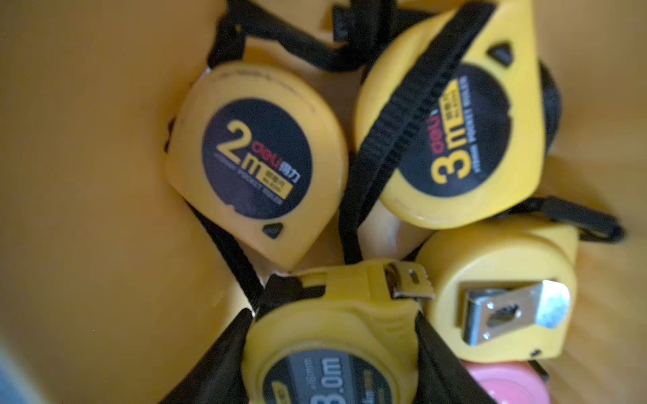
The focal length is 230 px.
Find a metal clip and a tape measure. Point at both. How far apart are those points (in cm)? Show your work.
Metal clip: at (502, 310), depth ≈ 8.2 cm
Tape measure: at (257, 162), depth ≈ 7.3 cm
Gap in the image plane ≈ 9.9 cm
Depth gap = 8.2 - 7.3 = 0.9 cm
Straight-line distance = sqrt(gap in the image plane^2 + depth gap^2) = sqrt(9.9^2 + 0.9^2) = 9.9 cm
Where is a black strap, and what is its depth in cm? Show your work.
Location: (394, 131)
Opposite edges: (380, 113), (419, 134)
Apparent span = sqrt((419 - 380)^2 + (134 - 113)^2) = 44 px
True span ≈ 1.3 cm
Distance = focal length * true span / apparent span = 230 * 1.3 / 44 = 6.8 cm
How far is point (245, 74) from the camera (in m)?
0.068
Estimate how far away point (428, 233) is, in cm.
9.9
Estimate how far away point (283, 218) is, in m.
0.077
